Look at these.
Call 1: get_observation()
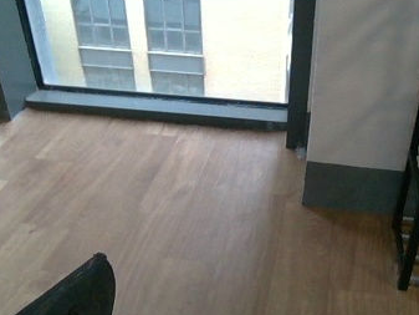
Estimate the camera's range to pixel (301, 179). 1.04 meters
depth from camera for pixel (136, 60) 1.41 meters
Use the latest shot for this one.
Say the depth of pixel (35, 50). 1.43 meters
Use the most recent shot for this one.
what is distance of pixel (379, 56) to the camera 0.77 meters
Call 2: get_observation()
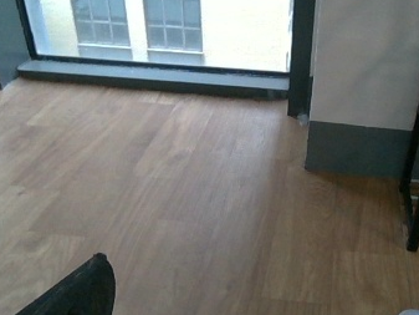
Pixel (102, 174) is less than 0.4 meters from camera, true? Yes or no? no
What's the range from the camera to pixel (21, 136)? 1.24 meters
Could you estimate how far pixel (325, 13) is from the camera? 0.82 meters
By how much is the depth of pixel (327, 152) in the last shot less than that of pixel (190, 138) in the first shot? 0.28 meters
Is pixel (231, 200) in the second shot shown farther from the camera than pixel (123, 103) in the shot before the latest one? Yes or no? no
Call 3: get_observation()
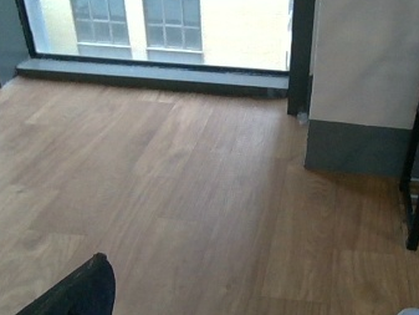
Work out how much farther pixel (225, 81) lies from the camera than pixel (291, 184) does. 0.42 meters
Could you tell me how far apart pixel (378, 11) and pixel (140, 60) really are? 0.90 meters
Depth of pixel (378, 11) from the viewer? 0.80 meters
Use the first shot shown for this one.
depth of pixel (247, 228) 0.93 meters
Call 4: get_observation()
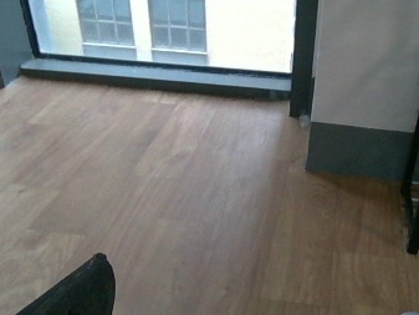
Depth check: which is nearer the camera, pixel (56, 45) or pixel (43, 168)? pixel (43, 168)
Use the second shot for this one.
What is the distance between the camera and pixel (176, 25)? 1.49 meters
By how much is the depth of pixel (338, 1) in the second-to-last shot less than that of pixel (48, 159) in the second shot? 0.33 meters
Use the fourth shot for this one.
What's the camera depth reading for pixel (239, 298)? 0.74 meters
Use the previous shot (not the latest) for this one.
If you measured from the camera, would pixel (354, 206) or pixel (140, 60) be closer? pixel (354, 206)
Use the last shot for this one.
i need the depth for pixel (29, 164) 1.11 meters
